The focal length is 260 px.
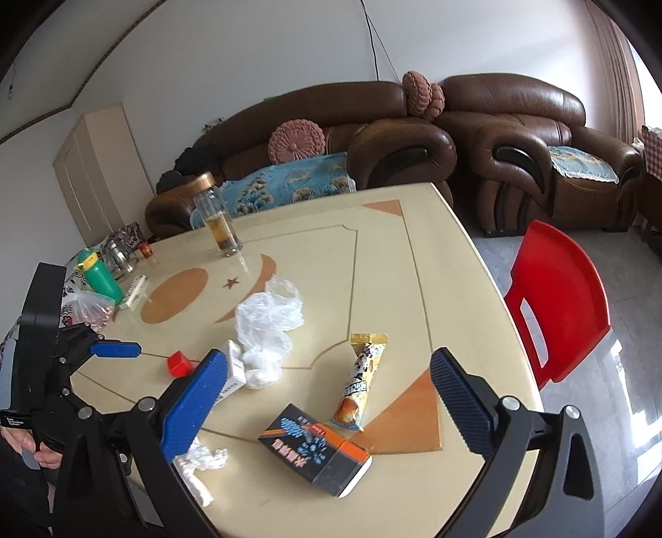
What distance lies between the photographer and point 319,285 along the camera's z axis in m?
0.41

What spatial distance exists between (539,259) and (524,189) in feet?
2.80

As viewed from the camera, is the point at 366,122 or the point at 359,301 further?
the point at 366,122

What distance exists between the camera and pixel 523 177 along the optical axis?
2.806 ft

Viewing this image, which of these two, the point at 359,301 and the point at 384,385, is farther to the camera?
the point at 359,301

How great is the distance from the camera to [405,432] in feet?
0.65

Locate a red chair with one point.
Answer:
[559, 298]

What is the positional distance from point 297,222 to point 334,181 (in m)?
0.52

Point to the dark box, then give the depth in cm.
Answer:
(315,447), 18.3 cm

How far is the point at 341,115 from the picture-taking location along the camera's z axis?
1.36m

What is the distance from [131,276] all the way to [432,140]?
125.5cm

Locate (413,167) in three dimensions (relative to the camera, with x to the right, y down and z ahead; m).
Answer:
(0.359, -0.473, 0.956)

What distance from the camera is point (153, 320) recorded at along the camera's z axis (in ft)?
1.49

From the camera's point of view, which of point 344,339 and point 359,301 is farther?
point 359,301

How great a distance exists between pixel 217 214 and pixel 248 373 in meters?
0.40

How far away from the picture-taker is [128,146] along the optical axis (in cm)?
182.8

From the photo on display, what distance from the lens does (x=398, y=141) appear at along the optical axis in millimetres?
907

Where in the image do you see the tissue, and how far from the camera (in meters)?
(199, 464), 0.179 meters

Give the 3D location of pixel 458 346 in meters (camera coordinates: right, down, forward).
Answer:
(0.149, 0.076, 0.255)

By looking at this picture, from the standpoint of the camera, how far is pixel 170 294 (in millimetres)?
520
